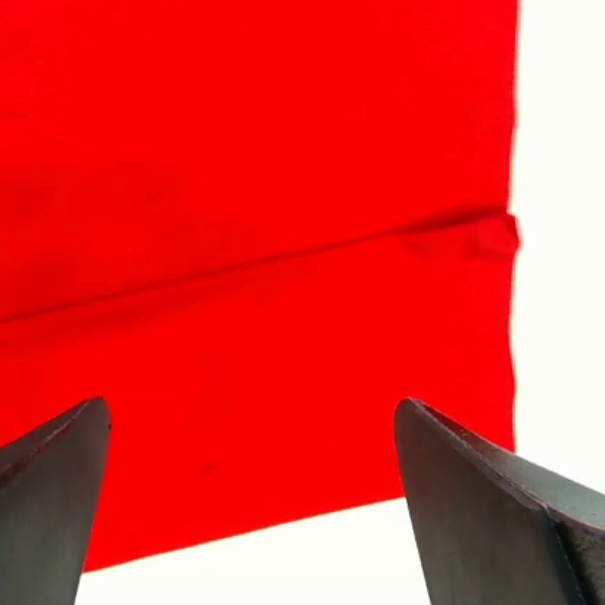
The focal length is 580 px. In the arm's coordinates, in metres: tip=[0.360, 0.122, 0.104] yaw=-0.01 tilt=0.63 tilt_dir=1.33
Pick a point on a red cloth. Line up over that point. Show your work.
Red cloth: pixel (200, 203)
Where the gripper would land: (216, 331)
Error right in the image ≈ -0.006 m
Error up in the image ≈ 0.051 m
Image right, in the arm's axes = (cos(yaw), sin(yaw)) = (cos(-0.01), sin(-0.01)) = (1.000, -0.010)
Image up, in the arm's axes = (-sin(yaw), cos(yaw)) = (0.010, 1.000)
Move = error right · image right + error up · image up = -0.006 · (1.000, -0.010) + 0.051 · (0.010, 1.000) = (-0.005, 0.051) m
Target = tip + move = (0.360, 0.122) + (-0.005, 0.051) = (0.355, 0.173) m
Length of the move = √((-0.005)² + 0.051²) = 0.051 m
Lined up before the move (within 0.02 m)? 0.051 ≥ 0.02, so no
